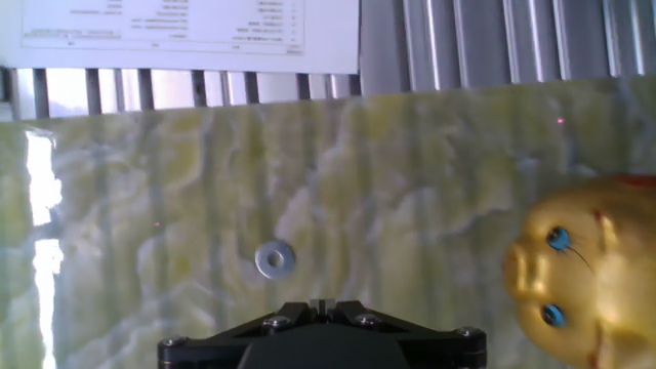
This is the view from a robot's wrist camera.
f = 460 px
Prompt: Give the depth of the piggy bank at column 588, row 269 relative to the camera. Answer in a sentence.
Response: Seen from the camera, the piggy bank at column 588, row 269 lies at a depth of 25.7 cm.

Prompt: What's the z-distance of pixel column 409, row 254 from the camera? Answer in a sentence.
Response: The distance between the lens and pixel column 409, row 254 is 35.4 cm.

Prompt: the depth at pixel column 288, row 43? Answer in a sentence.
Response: From the viewpoint of this photo, pixel column 288, row 43 is 35.6 cm away.

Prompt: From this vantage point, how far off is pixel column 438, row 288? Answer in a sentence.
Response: The estimated depth of pixel column 438, row 288 from the camera is 35.4 cm.

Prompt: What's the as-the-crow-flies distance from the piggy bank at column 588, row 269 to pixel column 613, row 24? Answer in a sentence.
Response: A straight line from the piggy bank at column 588, row 269 to pixel column 613, row 24 would be 21.6 cm long.

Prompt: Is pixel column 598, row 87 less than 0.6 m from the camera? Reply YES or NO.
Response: YES

